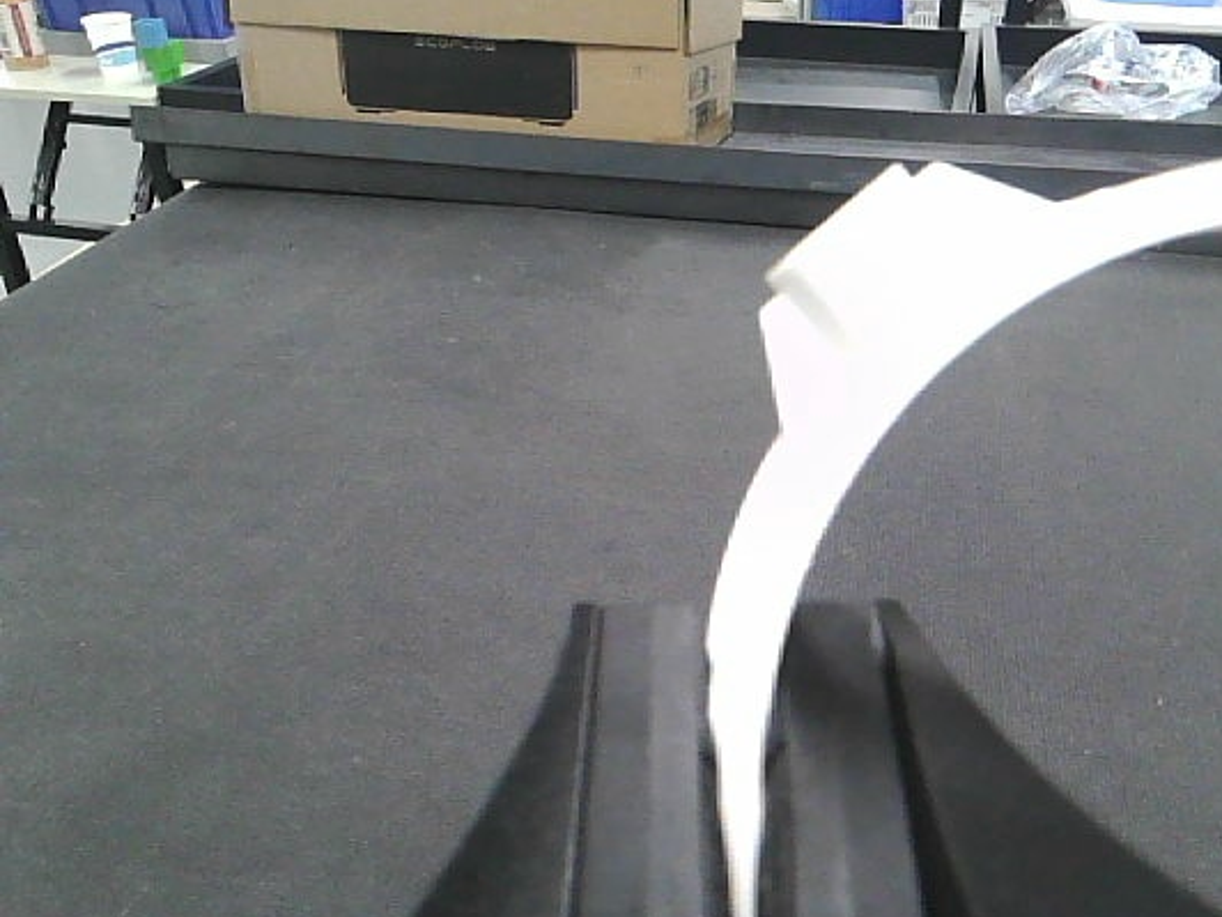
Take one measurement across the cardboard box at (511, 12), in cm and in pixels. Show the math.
True size ≈ 51.0 cm
Edge pixels: (230, 0), (740, 23)
Size in pixels = √((740 - 230)² + (23 - 0)²) = 511 px
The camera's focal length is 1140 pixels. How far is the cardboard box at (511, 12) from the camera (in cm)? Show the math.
Depth = focal length × true size / size in pixels = 1140 × 51.0 / 511 = 113.8 cm
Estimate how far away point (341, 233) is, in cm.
110.6
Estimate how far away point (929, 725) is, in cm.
9.1
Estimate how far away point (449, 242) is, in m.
1.088
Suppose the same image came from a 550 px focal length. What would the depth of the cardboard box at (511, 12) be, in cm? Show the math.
Depth = focal length × true size / size in pixels = 550 × 51.0 / 511 = 54.9 cm
